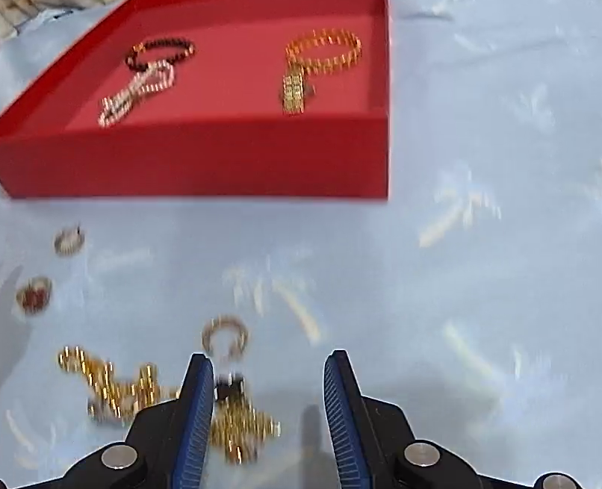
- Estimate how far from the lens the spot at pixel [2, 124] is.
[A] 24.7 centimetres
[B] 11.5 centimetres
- [A]
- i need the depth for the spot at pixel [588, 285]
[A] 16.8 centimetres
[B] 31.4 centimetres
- [A]
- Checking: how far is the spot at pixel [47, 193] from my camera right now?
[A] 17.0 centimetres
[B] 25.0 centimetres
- [B]
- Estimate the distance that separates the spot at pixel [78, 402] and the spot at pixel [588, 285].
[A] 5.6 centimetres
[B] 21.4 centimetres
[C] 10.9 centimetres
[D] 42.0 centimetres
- [B]
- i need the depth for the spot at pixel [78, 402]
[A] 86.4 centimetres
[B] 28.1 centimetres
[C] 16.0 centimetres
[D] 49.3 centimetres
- [C]
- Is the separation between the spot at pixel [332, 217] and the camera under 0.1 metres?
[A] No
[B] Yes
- [A]
